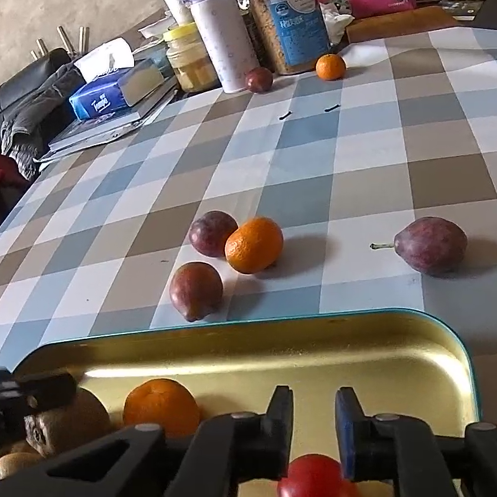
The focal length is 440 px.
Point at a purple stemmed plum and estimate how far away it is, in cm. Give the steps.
Location: (430, 246)
Edges: (410, 266), (434, 217)
Size in the image = sqrt((434 - 410)**2 + (266 - 217)**2) = 55 px
Real size ~ 3.2 cm
Depth = focal length * real size / size in the image = 440 * 3.2 / 55 = 25.6 cm
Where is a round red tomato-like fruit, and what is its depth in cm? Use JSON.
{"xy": [316, 492], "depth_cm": 16.4}
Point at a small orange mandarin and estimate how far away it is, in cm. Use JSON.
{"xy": [161, 407], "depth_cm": 20.8}
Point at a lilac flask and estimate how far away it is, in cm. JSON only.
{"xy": [222, 42], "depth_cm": 52.5}
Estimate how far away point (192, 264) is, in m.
0.282
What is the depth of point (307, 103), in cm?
48.2
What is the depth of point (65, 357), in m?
0.273
